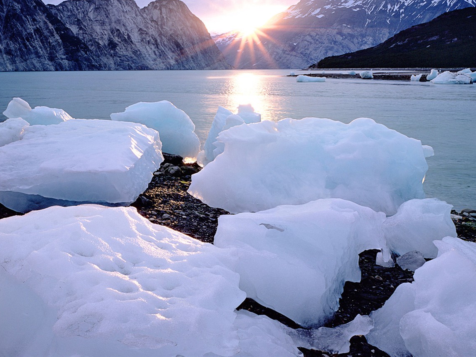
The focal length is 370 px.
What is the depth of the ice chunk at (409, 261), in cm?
359.2
